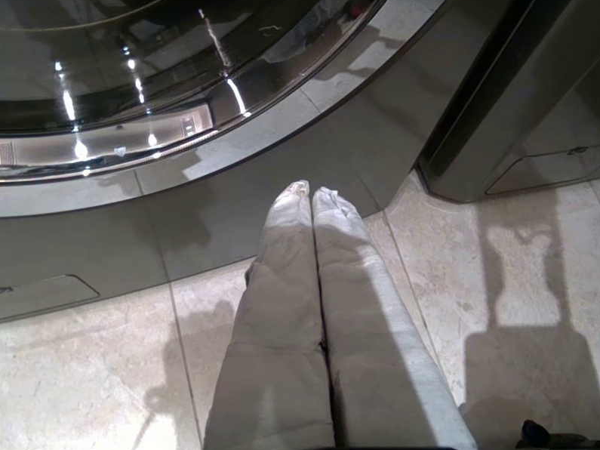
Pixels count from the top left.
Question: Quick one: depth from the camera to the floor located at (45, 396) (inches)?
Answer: 24.5 in

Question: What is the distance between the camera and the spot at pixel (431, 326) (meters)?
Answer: 0.697 m

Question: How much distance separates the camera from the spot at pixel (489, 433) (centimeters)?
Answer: 64.7 cm

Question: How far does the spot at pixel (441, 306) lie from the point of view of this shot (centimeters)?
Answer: 70.7 cm

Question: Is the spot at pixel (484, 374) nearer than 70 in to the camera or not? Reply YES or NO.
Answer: YES

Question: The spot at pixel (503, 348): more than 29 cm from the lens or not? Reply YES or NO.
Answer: YES

